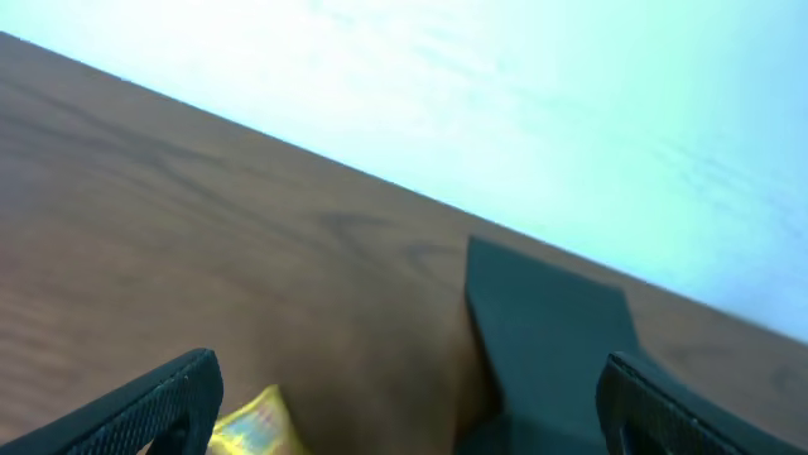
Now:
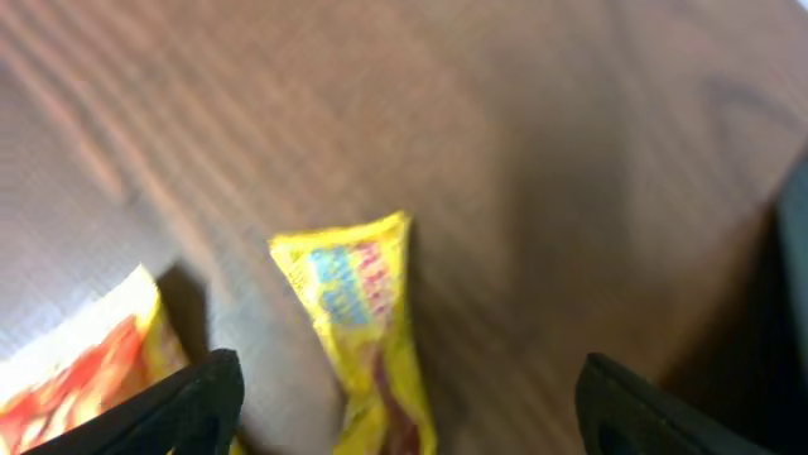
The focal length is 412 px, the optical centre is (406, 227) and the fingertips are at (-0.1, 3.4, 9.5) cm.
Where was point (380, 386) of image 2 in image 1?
out of view
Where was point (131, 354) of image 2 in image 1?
out of view
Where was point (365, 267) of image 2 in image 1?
[261, 415]
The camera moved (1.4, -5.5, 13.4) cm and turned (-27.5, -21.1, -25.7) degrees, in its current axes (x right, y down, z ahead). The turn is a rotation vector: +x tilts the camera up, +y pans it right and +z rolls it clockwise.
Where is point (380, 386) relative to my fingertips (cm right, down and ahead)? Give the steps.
In image 1: out of view, so can't triangulate
Depth: about 14.0 cm
Right of the camera = (x - centre x) * depth / focal length = (380 - 406) * 14.0 / 412 = -0.9 cm
Down from the camera = (y - centre y) * depth / focal length = (386 - 227) * 14.0 / 412 = 5.4 cm
From the fingertips = (right, down, depth) - fingertips = (-0.9, 5.4, 14.0) - (-0.1, 3.4, 9.5) = (-0.8, 2.0, 4.5) cm
Would the fingertips close on that exact spot? no
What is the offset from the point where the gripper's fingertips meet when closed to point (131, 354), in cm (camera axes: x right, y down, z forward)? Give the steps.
In image 1: out of view, so can't triangulate
Depth: about 12.7 cm
Right of the camera = (x - centre x) * depth / focal length = (131 - 406) * 12.7 / 412 = -8.5 cm
Down from the camera = (y - centre y) * depth / focal length = (354 - 227) * 12.7 / 412 = 3.9 cm
From the fingertips = (right, down, depth) - fingertips = (-8.5, 3.9, 12.7) - (-0.1, 3.4, 9.5) = (-8.4, 0.5, 3.2) cm
Would the fingertips close on that exact spot? no
